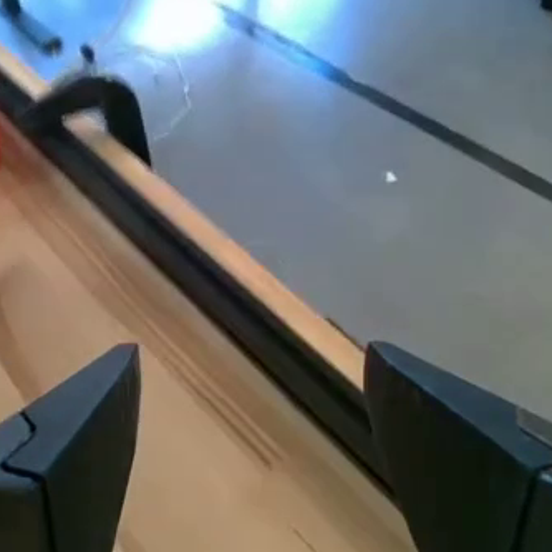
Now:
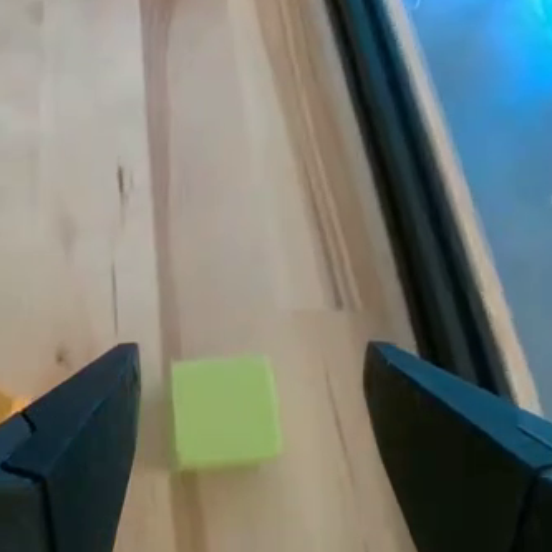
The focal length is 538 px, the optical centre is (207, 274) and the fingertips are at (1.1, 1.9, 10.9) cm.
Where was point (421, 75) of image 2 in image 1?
[202, 226]
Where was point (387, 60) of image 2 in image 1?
[173, 241]
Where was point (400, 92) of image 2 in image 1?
[194, 257]
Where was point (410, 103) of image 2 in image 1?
[205, 259]
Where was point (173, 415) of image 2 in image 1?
out of view
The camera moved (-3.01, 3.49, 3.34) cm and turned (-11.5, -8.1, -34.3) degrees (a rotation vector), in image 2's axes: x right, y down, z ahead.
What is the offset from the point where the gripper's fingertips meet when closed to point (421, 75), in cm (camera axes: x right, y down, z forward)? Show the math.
Match in image 1: (202, 226)
Lens distortion: small
Corrected for the turn = (202, 226) rotated by (11.5, 8.1, 34.3) degrees = (337, 148)
Shift in x = 337 - 421 = -84 px
Pixels from centre = 337 - 207 = 130 px
Depth = (focal length * move right - pixels from centre * move ahead) / shift = (538 * (-3.01) - 130 * 3.34) / (-84) = (-1619.38 - 434.2) / (-84) = -2053.58 / (-84) = 24.4 cm
Right of the camera = (x - centre x) * depth / focal length = (421 - 207) * 24.4 / 538 = 9.7 cm
Down from the camera = (y - centre y) * depth / focal length = (75 - 274) * 24.4 / 538 = -9.0 cm
Offset = (right, down, depth) - fingertips = (9.7, -9.0, 24.4) - (1.1, 1.9, 10.9) = (8.6, -10.9, 13.5) cm
Would closing now pinch that exact spot? no
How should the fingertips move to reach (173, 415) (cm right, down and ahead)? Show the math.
Match in image 1: out of view, so can't triangulate
Depth by eye ≈ 15.5 cm
Right of the camera = (x - centre x) * depth / focal length = (173 - 207) * 15.5 / 538 = -1.0 cm
Down from the camera = (y - centre y) * depth / focal length = (415 - 274) * 15.5 / 538 = 4.1 cm
Offset = (right, down, depth) - fingertips = (-1.0, 4.1, 15.5) - (1.1, 1.9, 10.9) = (-2.1, 2.2, 4.6) cm
Would closing now pinch that exact spot? no
